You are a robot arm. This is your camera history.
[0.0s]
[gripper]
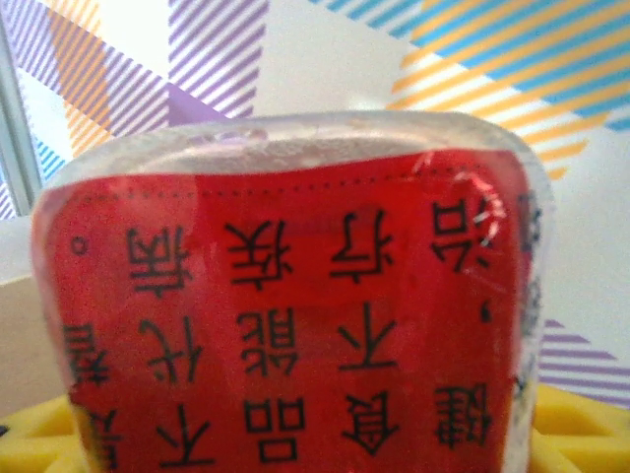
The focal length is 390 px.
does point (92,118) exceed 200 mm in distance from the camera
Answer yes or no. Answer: Yes.
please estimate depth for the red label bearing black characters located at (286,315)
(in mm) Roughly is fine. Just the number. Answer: 55
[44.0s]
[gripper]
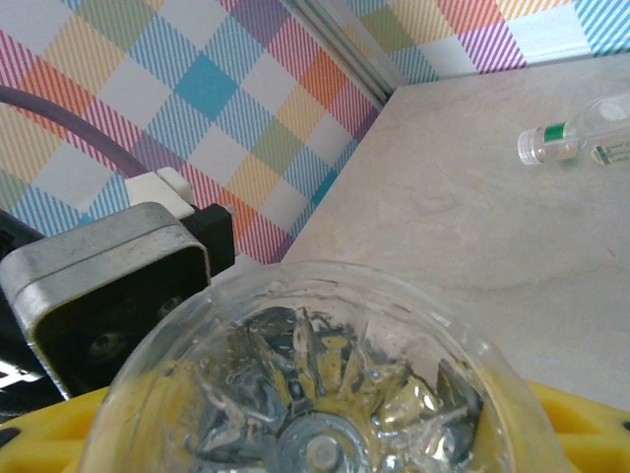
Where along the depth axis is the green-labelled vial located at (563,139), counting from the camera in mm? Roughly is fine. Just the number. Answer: 398
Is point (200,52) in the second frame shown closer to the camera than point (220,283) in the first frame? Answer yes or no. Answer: No.
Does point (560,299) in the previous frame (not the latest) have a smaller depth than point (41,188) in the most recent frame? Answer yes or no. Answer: Yes.
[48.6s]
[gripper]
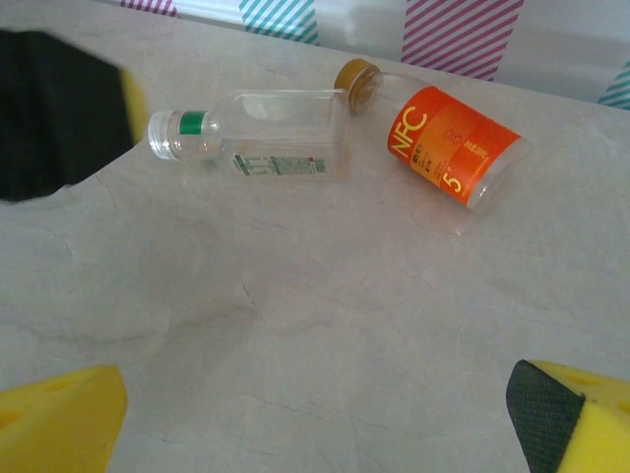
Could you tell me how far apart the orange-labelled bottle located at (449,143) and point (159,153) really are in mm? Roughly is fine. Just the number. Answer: 230
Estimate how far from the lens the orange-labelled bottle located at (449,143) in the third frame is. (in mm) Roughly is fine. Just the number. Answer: 260
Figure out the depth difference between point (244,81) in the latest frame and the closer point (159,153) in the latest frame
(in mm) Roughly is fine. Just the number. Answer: 59
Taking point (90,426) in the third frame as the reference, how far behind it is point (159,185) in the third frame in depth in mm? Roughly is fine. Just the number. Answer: 268
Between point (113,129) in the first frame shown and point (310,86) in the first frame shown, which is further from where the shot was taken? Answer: point (113,129) in the first frame shown
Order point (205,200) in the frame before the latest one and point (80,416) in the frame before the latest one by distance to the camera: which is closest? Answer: point (80,416) in the frame before the latest one
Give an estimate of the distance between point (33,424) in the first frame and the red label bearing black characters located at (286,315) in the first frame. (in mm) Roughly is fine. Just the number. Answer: 47
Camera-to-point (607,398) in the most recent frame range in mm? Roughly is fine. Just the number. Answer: 70
